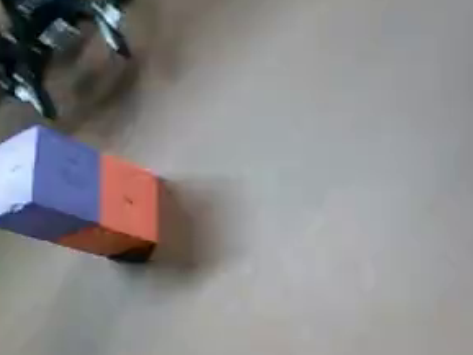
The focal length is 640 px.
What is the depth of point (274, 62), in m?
0.49
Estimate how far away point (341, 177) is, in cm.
42.1
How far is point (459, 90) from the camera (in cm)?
38.7
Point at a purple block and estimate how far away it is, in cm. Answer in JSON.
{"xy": [40, 192], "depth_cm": 42.9}
